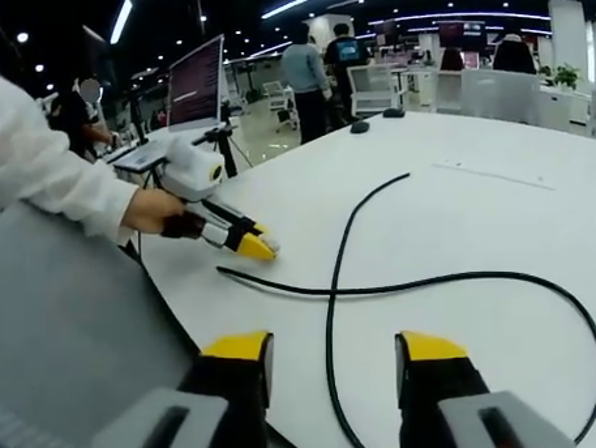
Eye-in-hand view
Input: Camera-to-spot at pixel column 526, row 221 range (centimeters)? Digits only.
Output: 31.4
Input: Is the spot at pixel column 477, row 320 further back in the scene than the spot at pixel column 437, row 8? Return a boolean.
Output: false
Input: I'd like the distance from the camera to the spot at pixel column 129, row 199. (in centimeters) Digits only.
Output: 31.1
